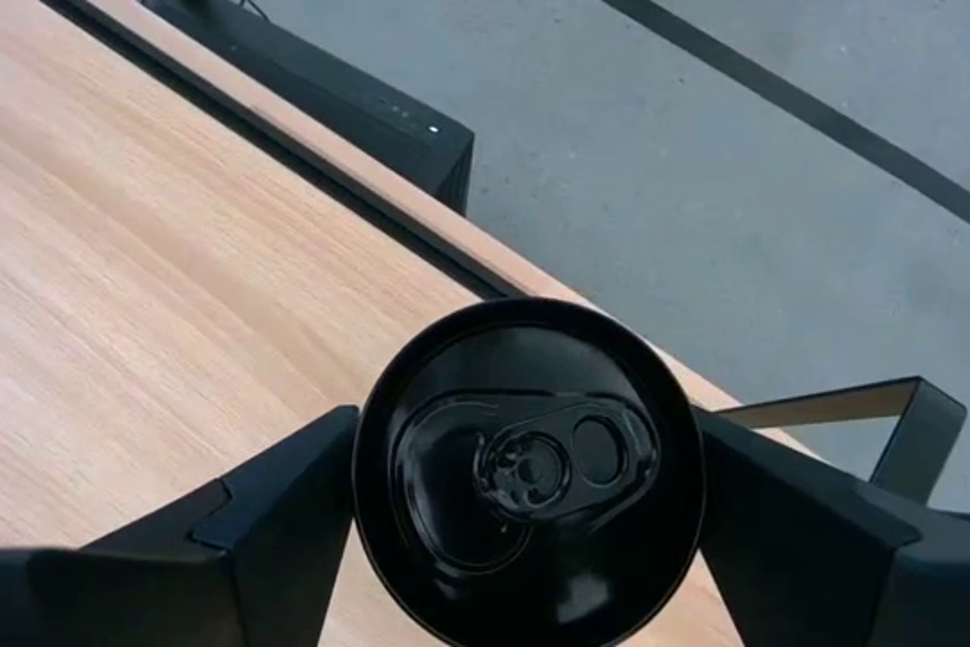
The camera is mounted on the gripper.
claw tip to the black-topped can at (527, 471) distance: 1.8 cm
